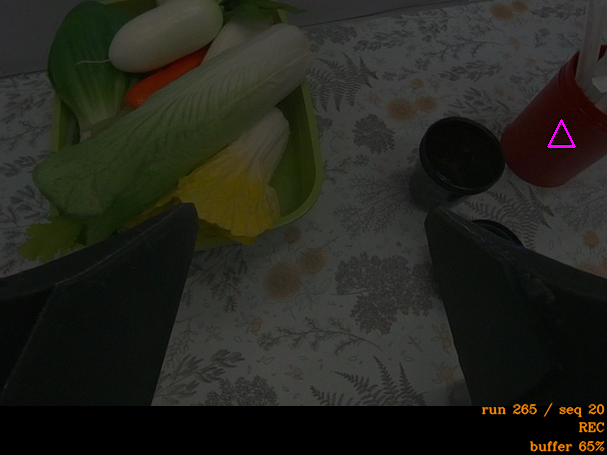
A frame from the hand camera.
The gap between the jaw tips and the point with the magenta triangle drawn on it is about 16.0 inches.
